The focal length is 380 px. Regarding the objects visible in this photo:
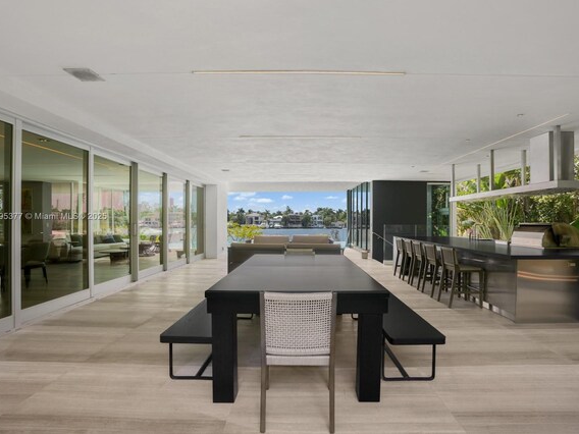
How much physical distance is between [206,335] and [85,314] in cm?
321

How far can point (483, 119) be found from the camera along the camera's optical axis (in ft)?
16.7

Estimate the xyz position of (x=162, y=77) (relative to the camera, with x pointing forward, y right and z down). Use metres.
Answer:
(3.72, -1.21, -1.33)

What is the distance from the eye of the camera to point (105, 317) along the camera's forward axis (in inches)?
201

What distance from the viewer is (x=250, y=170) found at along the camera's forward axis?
1024 cm

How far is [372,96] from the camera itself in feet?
13.7

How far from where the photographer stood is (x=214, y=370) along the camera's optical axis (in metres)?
2.74

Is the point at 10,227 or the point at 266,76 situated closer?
the point at 266,76

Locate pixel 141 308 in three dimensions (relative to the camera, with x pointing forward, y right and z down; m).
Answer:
(5.60, -2.13, 1.31)

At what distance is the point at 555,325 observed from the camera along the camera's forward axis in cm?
467

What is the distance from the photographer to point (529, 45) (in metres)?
2.93

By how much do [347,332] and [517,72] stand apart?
3155 mm

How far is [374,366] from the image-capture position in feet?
8.88

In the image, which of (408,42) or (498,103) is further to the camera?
(498,103)

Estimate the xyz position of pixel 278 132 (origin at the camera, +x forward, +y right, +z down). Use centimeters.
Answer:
(587, -16, -129)

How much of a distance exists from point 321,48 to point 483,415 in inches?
116

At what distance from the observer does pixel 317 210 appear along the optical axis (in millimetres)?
19617

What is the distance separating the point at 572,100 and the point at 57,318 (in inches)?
268

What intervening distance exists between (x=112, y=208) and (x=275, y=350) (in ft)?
18.6

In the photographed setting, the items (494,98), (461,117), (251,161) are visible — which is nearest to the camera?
(494,98)

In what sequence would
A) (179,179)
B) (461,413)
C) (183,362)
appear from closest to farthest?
(461,413) < (183,362) < (179,179)

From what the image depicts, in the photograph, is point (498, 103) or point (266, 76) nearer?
point (266, 76)

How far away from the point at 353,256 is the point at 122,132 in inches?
361
